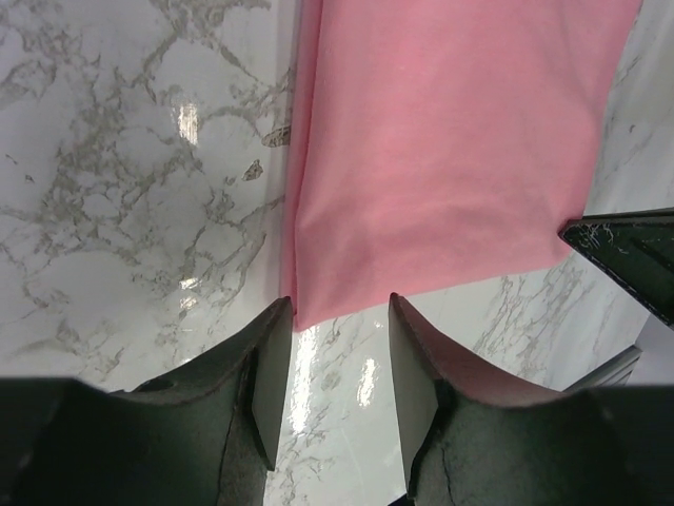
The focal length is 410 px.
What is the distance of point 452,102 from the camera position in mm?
172

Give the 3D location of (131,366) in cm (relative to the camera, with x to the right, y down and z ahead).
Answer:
(-7.7, 4.1, 14.9)

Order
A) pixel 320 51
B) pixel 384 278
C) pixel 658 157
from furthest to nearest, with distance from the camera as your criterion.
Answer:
pixel 658 157 > pixel 384 278 > pixel 320 51

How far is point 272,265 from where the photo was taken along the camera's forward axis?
167 mm

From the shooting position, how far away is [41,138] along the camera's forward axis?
0.349 ft

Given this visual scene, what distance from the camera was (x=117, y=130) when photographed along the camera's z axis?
11.5 centimetres

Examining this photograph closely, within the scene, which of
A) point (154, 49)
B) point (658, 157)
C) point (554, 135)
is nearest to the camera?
point (154, 49)

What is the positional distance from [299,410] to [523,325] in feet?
0.711

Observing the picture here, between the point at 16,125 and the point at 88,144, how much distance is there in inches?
0.63

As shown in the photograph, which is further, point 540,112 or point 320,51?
point 540,112

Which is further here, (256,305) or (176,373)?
(256,305)

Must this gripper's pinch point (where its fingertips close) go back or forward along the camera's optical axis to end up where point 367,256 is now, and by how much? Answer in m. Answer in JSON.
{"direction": "forward", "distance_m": 0.026}

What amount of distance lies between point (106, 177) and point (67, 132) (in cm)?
1.5

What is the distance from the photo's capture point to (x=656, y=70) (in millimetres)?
291

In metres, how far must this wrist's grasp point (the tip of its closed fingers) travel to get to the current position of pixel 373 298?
0.041

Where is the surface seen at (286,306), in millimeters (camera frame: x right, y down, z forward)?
(-18, 17, 134)

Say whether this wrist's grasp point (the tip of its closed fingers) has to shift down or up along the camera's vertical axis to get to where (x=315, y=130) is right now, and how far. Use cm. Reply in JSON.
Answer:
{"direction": "up", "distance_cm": 6.2}

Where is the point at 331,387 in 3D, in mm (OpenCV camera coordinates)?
(-6, 72, 225)

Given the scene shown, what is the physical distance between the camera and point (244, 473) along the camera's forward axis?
7.8 cm

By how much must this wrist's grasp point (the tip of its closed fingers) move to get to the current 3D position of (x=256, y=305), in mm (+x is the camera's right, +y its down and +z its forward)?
(-34, 2, 22)

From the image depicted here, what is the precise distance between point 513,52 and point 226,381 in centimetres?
17.9

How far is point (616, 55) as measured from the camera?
0.756ft

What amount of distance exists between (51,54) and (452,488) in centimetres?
13.0

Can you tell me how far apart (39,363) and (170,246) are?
0.054 meters

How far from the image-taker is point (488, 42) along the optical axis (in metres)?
0.169

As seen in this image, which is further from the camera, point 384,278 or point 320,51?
point 384,278

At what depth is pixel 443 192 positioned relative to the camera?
190 millimetres
